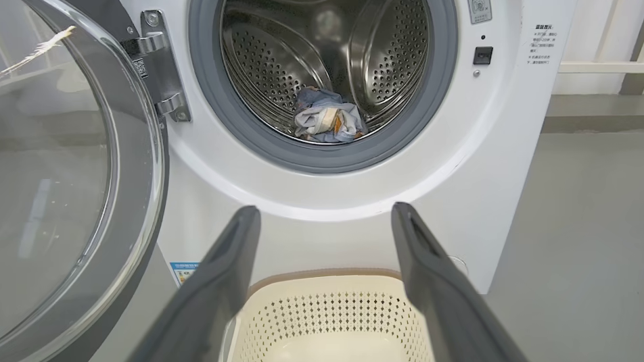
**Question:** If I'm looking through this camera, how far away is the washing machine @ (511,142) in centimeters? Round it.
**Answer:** 42 centimetres

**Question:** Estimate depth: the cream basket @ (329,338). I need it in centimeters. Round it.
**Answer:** 57 centimetres

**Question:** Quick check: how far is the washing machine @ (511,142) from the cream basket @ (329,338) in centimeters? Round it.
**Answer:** 42 centimetres

